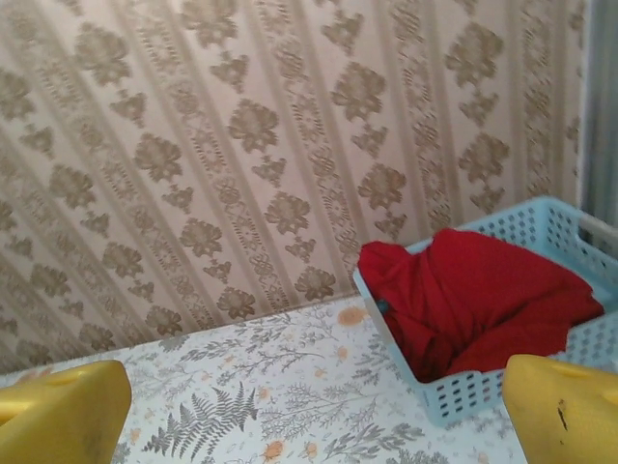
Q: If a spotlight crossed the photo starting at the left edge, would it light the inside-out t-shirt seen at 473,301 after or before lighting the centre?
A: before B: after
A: B: after
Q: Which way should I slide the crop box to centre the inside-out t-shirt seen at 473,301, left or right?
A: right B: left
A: A: right
